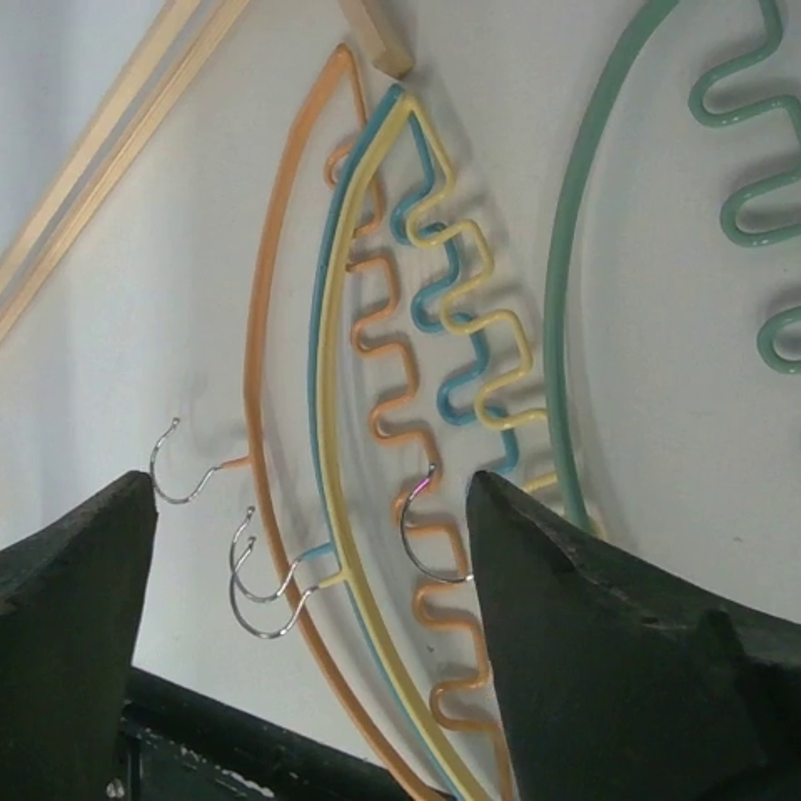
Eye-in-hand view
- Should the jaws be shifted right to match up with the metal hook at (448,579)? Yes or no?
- yes
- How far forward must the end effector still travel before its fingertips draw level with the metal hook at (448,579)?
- about 2.8 inches
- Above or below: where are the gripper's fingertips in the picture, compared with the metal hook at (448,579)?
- above
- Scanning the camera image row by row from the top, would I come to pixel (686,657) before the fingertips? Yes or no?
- no
